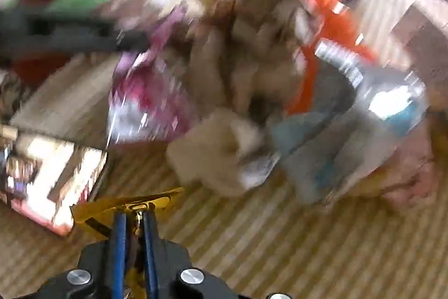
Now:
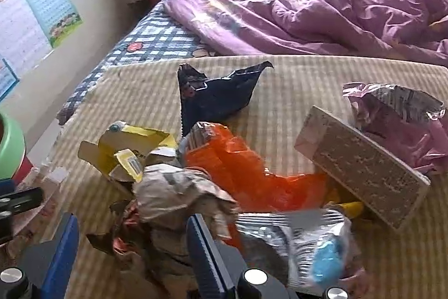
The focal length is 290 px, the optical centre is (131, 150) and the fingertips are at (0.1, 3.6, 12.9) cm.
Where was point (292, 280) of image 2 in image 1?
[357, 106]
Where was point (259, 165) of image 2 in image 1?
[353, 30]
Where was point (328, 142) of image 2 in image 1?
[422, 37]
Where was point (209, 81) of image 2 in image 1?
out of view
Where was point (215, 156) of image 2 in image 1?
out of view
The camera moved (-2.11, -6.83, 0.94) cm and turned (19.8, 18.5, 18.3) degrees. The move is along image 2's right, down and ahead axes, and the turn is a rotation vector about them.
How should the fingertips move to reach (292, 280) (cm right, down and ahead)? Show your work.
In image 1: (357, 106)
Lens distortion: too large to triangulate
Depth by eye ≈ 11.3 cm
Right of the camera ≈ 7.7 cm
Down from the camera ≈ 6.2 cm
Offset = (right, down, depth) - fingertips = (7.7, 6.2, 11.3) - (0.1, 3.6, 12.9) = (7.6, 2.6, -1.6) cm
If I closed now, would that point be between the fingertips? no
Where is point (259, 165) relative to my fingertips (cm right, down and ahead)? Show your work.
In image 1: (353, 30)
Lens distortion: too large to triangulate
Depth by eye ≈ 19.4 cm
Right of the camera ≈ 9.2 cm
Down from the camera ≈ 1.0 cm
Offset = (right, down, depth) - fingertips = (9.2, 1.0, 19.4) - (0.1, 3.6, 12.9) = (9.1, -2.6, 6.5) cm
If I closed now, would that point be between the fingertips? no
